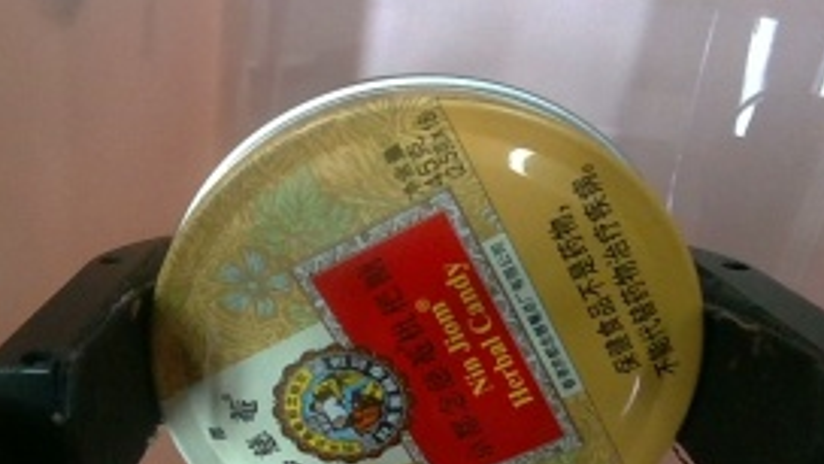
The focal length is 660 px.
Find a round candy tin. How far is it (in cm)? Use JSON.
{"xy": [428, 304], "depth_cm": 7.8}
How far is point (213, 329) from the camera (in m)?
0.080
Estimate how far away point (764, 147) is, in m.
0.148
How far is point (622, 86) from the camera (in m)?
0.148
